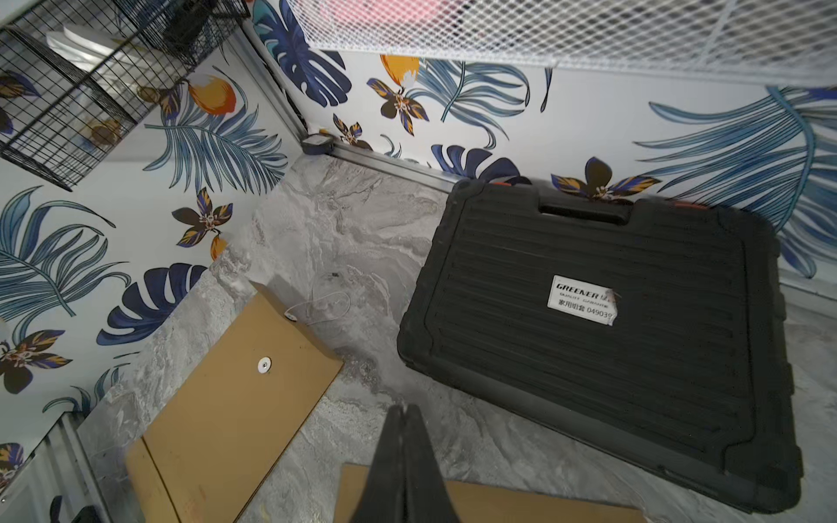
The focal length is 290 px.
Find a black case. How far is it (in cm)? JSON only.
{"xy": [669, 387], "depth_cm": 28.0}
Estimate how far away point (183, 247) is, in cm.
65.0
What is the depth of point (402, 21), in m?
0.231
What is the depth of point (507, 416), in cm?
37.1
